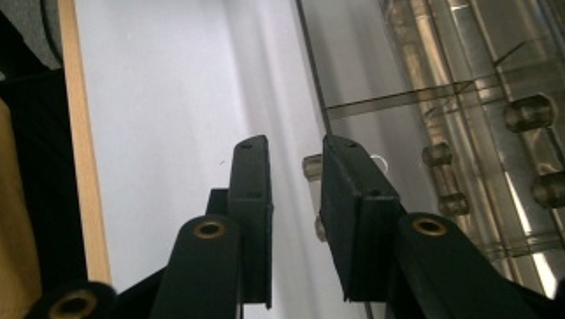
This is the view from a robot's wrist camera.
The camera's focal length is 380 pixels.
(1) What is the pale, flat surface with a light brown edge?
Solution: It is a tabletop.
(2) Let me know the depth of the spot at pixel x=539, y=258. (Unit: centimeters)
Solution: Looks like 14.4 cm.
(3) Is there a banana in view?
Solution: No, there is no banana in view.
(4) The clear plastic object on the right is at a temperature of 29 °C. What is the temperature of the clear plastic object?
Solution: 29 °C
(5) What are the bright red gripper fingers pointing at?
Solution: The gripper fingers are black, not red.
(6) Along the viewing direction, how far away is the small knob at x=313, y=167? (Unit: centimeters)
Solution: The camera is 15.4 cm from the small knob at x=313, y=167.
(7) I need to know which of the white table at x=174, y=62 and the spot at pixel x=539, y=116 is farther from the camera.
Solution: Farther: the white table at x=174, y=62
